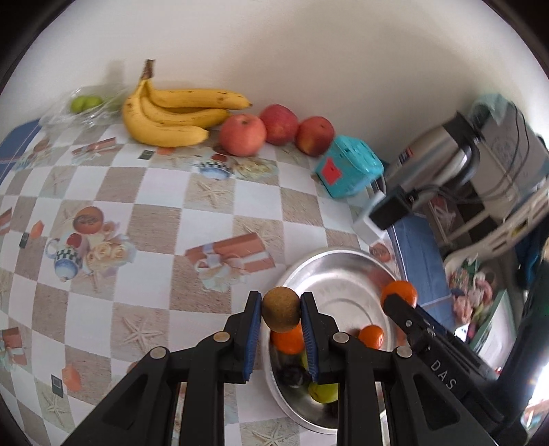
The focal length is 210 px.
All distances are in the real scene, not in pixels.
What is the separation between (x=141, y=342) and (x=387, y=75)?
599mm

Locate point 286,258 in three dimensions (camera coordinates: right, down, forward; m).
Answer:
(0.010, 0.020, 0.263)

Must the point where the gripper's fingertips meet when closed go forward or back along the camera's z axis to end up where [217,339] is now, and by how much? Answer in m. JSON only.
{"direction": "back", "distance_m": 0.056}

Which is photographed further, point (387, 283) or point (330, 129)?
point (330, 129)

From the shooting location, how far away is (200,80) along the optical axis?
29.6cm

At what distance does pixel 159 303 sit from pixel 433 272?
511 mm

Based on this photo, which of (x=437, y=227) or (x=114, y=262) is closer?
(x=114, y=262)

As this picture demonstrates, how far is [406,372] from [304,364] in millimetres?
154

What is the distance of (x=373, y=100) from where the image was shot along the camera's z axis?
0.35 metres

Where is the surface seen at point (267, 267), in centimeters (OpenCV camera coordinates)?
(-1.3, 3.1, 24.9)

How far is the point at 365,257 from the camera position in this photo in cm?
27.0

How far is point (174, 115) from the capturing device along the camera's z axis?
270mm

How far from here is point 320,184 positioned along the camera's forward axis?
0.35 meters

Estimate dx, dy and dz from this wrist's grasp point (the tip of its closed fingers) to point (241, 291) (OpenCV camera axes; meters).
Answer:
(-0.040, 0.019, 0.095)

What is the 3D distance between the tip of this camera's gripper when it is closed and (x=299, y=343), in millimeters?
90

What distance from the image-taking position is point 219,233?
9.69 inches

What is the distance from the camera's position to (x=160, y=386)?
4.9 cm

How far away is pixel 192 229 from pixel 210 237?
0.080ft

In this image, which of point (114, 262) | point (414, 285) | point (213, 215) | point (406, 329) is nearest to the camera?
point (406, 329)

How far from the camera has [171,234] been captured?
0.22 m

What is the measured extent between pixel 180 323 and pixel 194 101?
326mm

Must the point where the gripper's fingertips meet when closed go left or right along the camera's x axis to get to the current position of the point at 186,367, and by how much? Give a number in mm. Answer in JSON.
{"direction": "left", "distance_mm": 35}

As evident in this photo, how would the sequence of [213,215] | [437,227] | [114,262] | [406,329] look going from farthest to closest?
[437,227]
[213,215]
[114,262]
[406,329]

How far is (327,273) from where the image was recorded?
268mm

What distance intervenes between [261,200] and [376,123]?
0.36m

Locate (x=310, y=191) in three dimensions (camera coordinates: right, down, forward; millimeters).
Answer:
(52, -82, 334)

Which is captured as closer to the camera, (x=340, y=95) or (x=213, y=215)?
(x=213, y=215)
